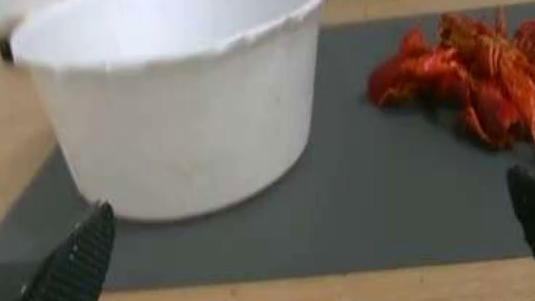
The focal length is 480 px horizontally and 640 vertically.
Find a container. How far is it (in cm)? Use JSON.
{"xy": [174, 84], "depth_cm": 28.1}
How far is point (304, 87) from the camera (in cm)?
34.8
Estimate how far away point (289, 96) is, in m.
0.334
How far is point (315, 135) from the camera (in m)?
0.399
